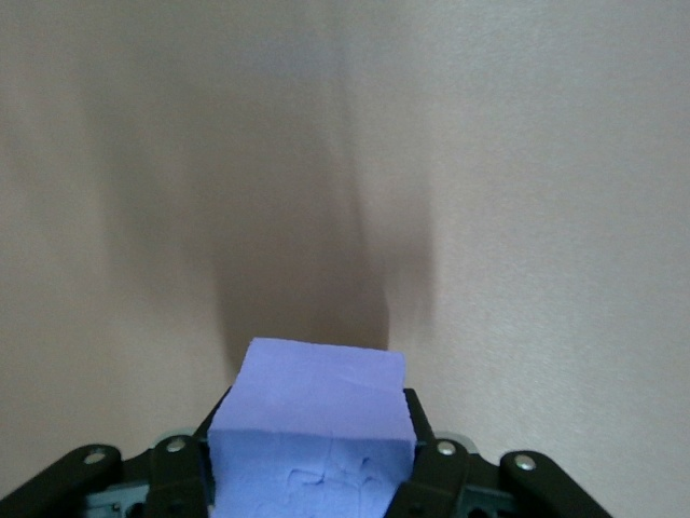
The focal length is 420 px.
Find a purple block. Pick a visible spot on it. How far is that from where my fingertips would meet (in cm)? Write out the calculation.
Where the fingertips would meet: pixel (322, 421), depth: about 16.4 cm
Purple block: pixel (313, 437), depth: about 11.8 cm
Ahead = object depth - fingertip depth = 11.8 - 16.4 = -4.6 cm
Right of the fingertips: about 0.0 cm
Down from the fingertips: about -1.3 cm
Total distance = sqrt(ahead^2 + right^2 + down^2) = sqrt((-4.6)^2 + 0.0^2 + (-1.3)^2) = 4.8 cm
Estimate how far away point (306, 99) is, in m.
0.17
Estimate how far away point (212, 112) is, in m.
0.18
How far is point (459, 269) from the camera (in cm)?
17.8
